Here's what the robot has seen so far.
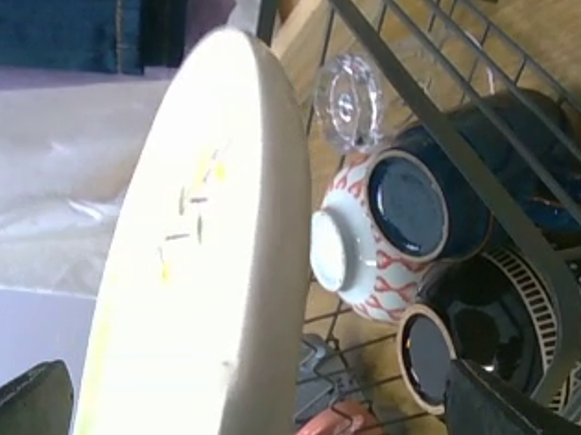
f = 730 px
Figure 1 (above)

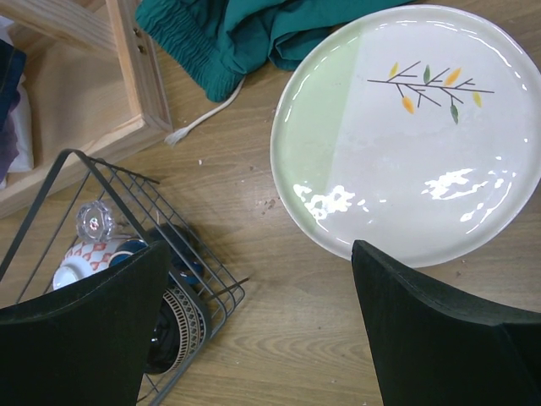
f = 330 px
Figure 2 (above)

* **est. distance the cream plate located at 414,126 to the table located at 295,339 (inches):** 9.8
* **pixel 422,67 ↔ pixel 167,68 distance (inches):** 12.3
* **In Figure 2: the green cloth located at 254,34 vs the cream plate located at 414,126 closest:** cream plate
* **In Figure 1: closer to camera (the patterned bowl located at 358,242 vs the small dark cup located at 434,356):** small dark cup
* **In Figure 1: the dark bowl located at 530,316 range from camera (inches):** 12.1
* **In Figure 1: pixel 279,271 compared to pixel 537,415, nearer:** pixel 537,415
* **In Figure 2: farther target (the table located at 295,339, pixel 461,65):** table located at 295,339
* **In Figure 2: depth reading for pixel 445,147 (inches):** 9.9
